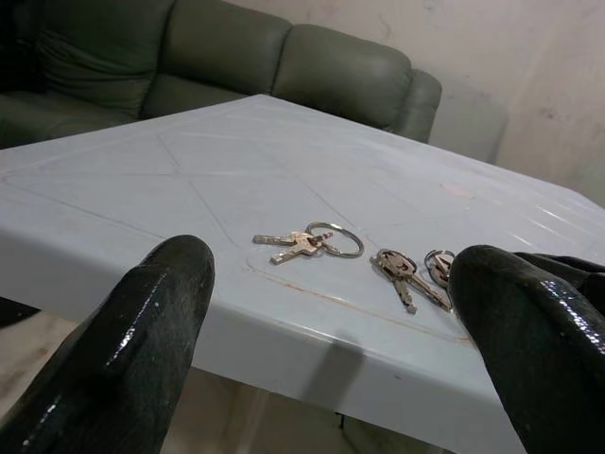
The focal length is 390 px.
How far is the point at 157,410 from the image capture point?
69 millimetres

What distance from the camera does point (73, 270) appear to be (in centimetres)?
18.7

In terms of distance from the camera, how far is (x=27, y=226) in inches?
7.34

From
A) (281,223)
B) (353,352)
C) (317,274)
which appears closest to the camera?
(353,352)

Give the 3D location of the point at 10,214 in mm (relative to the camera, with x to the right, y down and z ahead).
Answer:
(-147, -7, 189)

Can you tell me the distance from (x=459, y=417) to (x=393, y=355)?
4.4 cm

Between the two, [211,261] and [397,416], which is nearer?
[211,261]

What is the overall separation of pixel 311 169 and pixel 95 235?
0.268 meters

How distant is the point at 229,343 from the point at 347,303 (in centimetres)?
6.5

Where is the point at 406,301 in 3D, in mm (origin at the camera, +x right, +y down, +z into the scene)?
(58, 43, 226)

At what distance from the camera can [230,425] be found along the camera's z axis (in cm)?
86.2

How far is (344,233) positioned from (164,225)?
0.128 meters

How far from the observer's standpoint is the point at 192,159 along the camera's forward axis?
34.4 cm

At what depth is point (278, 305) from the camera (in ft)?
0.616

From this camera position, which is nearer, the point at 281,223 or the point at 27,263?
the point at 27,263

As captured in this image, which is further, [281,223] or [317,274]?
[281,223]

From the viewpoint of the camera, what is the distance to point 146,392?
0.211 feet

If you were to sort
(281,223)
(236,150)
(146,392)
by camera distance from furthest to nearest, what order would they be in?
(236,150) > (281,223) > (146,392)

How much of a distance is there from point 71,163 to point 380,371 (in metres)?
0.240

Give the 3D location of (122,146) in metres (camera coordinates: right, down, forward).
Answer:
(-0.155, -0.068, 0.319)

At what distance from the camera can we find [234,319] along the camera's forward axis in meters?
0.182

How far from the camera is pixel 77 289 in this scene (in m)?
0.191

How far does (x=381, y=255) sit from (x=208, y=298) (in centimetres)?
17.9
